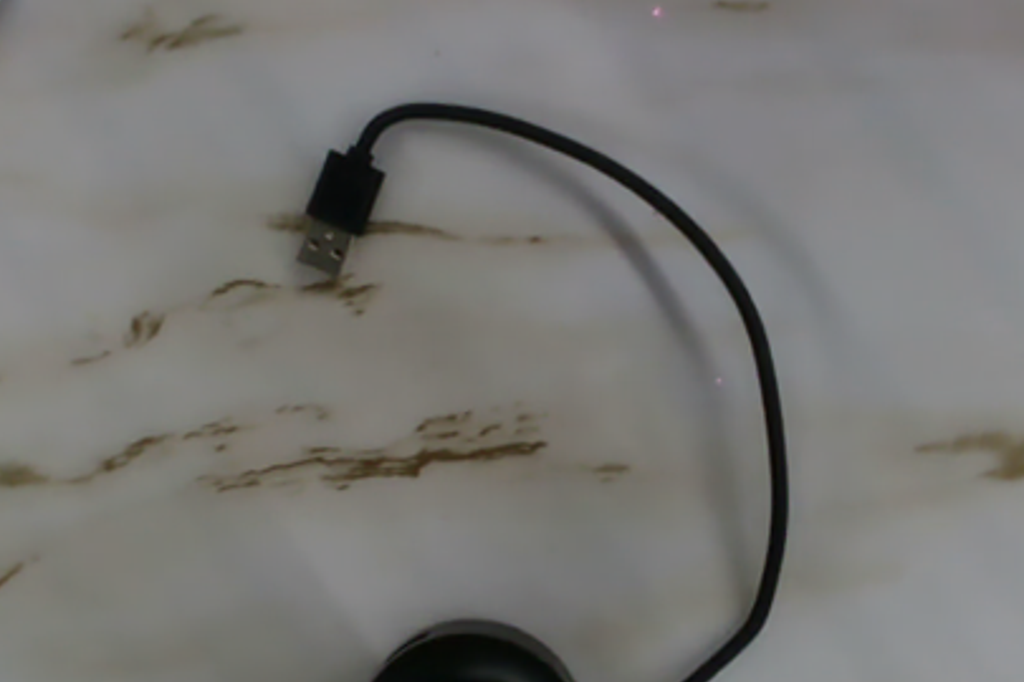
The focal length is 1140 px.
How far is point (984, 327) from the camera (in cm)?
28.3
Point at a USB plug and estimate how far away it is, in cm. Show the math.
Position in the image: (350, 180)
Edge pixels: (318, 270), (358, 155)
Size in the image = √((358 − 318)² + (270 − 155)²) = 122 px
Actual size ≈ 3.1 cm
Distance from the camera = focal length × actual size ÷ size in the image = 1140 × 3.1 ÷ 122 = 29.0 cm
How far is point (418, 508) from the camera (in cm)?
29.8
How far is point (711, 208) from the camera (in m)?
0.287
